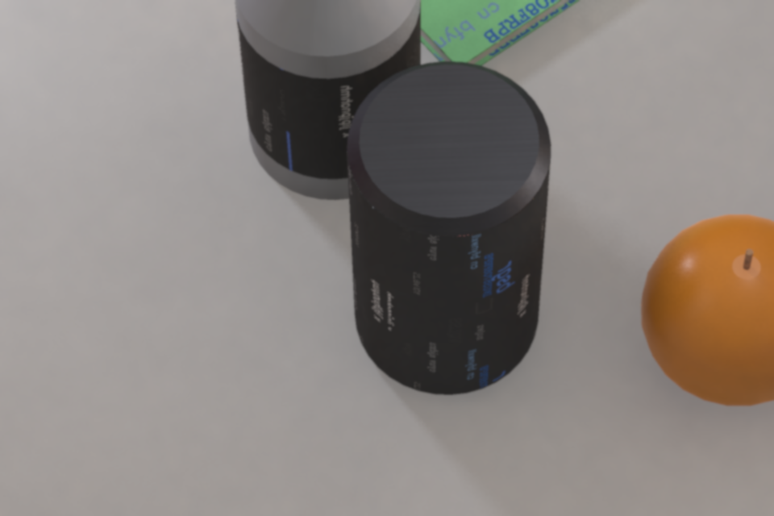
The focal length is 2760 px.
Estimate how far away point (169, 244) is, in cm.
101.3
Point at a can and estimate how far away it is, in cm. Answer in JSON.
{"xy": [447, 225], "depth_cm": 87.6}
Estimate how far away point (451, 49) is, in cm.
104.1
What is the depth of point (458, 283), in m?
0.905
